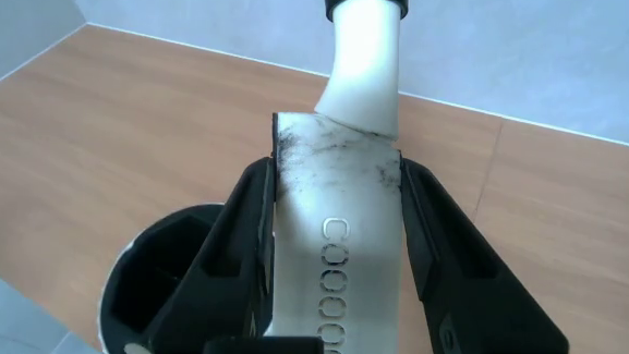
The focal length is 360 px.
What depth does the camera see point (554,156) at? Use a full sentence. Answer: The z-distance from the camera to point (554,156) is 54.6 centimetres.
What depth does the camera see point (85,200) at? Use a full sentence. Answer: The z-distance from the camera to point (85,200) is 60.5 centimetres.
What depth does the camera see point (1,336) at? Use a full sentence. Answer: The z-distance from the camera to point (1,336) is 104.3 centimetres.
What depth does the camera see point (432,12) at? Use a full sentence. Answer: The z-distance from the camera to point (432,12) is 53.0 centimetres.
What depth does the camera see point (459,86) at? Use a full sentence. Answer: The z-distance from the camera to point (459,86) is 60.1 centimetres.
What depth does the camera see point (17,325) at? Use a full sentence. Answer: The z-distance from the camera to point (17,325) is 107.4 centimetres.
